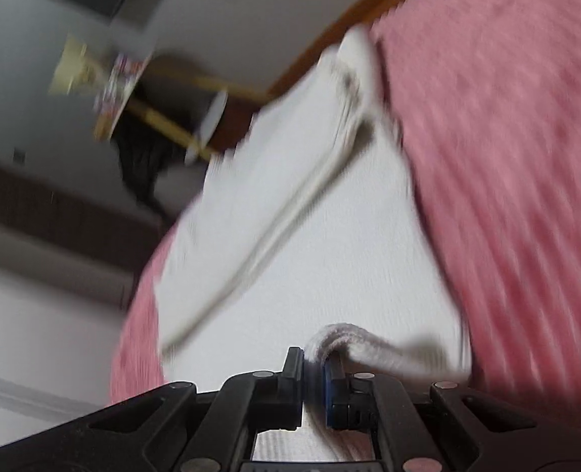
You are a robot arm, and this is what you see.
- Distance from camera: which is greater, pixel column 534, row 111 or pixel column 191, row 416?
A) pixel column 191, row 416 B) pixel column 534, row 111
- B
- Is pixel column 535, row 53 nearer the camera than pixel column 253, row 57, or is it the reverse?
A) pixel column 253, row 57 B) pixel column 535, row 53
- B
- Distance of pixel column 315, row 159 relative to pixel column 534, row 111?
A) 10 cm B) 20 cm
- B
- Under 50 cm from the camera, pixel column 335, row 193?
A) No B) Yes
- B
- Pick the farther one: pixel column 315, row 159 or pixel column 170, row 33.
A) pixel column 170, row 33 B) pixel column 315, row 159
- A
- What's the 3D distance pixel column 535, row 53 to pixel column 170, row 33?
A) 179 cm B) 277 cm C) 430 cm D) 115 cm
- A
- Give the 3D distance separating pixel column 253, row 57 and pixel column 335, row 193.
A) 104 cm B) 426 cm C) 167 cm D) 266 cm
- C
